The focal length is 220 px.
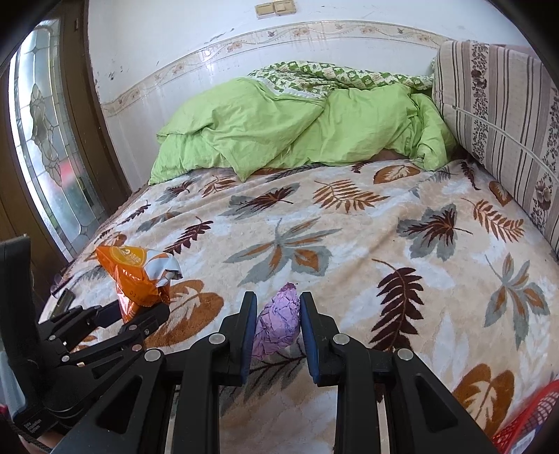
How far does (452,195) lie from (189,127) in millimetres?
767

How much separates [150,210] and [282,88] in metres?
0.585

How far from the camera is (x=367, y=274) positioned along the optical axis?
9.75 inches

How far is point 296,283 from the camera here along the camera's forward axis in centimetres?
26.2

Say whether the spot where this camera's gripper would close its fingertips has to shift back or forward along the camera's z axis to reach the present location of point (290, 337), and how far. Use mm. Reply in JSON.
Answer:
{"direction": "back", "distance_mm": 21}

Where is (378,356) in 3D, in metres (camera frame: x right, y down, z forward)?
(0.039, 0.043, 0.066)

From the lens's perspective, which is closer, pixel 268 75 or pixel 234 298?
pixel 234 298

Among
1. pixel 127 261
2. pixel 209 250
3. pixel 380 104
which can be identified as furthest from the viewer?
pixel 380 104

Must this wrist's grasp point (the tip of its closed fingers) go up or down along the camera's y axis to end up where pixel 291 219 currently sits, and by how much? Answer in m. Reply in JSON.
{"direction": "up", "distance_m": 0.075}

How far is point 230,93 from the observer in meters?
0.584

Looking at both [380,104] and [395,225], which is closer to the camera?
[395,225]

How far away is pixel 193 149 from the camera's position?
0.623m

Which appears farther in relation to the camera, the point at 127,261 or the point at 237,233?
the point at 237,233

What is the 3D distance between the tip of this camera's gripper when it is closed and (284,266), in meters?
0.163

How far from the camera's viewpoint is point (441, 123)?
0.414 metres

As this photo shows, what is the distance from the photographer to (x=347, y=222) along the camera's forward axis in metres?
0.344

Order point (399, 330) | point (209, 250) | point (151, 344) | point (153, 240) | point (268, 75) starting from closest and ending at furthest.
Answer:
point (399, 330)
point (151, 344)
point (209, 250)
point (153, 240)
point (268, 75)

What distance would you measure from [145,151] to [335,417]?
1355 mm

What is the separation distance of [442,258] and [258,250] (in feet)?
0.906

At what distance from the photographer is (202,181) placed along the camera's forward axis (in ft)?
2.091

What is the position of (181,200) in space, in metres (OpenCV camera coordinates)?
(-0.267, -0.114, 0.562)

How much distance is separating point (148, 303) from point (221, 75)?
3.302 feet

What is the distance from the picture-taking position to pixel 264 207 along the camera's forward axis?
17.03 inches

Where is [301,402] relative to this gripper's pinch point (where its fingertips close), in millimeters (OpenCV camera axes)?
(21, 101, 16)

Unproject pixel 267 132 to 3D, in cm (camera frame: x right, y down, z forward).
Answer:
(-2.3, -30.6, 55.2)

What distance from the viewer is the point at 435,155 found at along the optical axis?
419 mm

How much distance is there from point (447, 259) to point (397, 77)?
68.8cm
